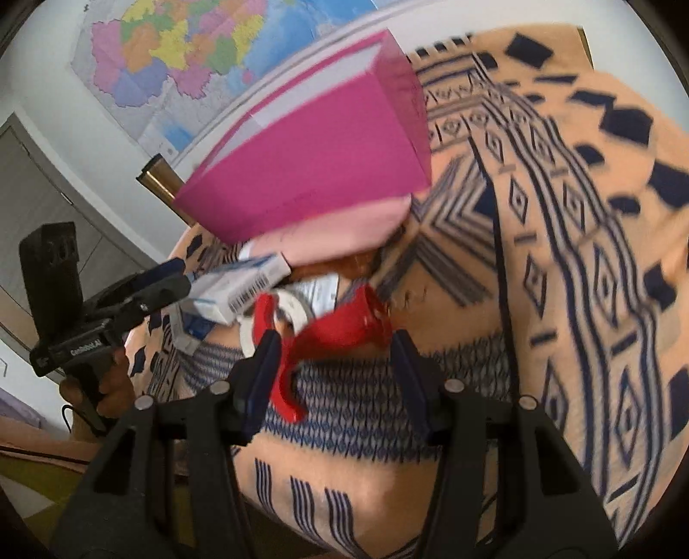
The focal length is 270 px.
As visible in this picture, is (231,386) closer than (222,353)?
Yes

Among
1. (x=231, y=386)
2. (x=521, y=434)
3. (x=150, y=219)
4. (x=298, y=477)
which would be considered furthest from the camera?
(x=150, y=219)

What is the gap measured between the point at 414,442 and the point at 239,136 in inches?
18.46

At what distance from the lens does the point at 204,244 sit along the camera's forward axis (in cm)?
42.9

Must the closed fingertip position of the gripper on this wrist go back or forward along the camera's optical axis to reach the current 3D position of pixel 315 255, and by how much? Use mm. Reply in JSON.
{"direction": "forward", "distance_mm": 54}

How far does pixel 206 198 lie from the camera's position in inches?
10.61

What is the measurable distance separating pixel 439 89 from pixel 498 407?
38.6 centimetres

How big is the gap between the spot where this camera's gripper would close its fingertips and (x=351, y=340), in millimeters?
9

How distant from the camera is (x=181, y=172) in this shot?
691 mm

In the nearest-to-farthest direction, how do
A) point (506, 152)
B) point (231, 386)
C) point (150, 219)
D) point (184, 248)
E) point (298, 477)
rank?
point (231, 386)
point (298, 477)
point (506, 152)
point (184, 248)
point (150, 219)

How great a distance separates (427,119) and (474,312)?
239mm

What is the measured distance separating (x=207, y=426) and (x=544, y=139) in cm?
26.7

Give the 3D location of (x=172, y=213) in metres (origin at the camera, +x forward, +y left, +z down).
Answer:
(0.917, 0.660, -0.234)

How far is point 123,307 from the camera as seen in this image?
0.446ft

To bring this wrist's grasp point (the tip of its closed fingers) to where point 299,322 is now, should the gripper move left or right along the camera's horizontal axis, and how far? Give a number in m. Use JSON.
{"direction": "left", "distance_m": 0.024}

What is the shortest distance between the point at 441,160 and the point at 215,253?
0.330 metres

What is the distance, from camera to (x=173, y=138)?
57.3 centimetres

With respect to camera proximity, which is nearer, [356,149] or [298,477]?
[298,477]

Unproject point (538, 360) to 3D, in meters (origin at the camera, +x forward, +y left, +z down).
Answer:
(0.088, -0.092, 0.040)

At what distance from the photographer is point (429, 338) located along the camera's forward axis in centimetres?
13.0

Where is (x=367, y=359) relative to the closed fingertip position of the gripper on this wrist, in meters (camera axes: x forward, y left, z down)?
(0.015, -0.018, 0.014)

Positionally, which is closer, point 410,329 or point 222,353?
point 410,329

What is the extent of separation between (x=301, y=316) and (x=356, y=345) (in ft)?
0.159

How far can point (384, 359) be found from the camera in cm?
13.7

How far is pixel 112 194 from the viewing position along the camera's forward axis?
0.925m

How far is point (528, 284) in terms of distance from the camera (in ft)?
0.354

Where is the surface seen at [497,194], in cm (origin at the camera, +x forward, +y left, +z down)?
(15.3, -11.2, -5.3)
